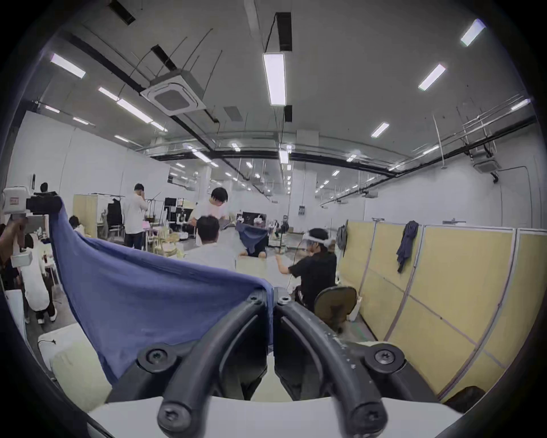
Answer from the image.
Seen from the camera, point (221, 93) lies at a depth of 4248 mm.
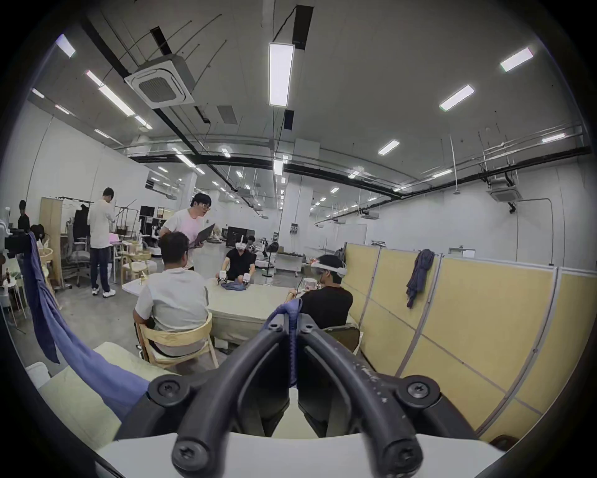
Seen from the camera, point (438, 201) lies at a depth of 5925 mm.
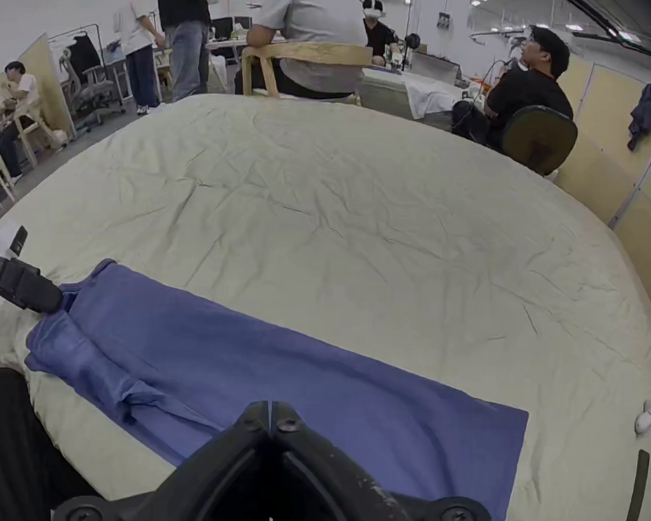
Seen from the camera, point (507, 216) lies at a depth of 521 mm.
